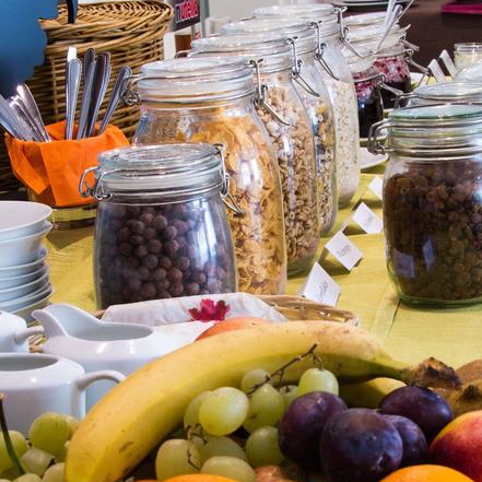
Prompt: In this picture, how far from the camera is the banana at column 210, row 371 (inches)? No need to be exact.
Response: Approx. 37 inches.

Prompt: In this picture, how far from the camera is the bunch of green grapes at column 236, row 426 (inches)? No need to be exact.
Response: Approx. 35 inches.

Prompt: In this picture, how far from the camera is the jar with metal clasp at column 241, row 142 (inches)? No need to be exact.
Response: Approx. 52 inches.

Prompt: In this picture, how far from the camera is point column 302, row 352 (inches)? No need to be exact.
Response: Approx. 38 inches.

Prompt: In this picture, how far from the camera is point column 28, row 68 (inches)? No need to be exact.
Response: Approx. 66 inches.

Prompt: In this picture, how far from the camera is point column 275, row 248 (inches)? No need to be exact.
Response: Approx. 53 inches.

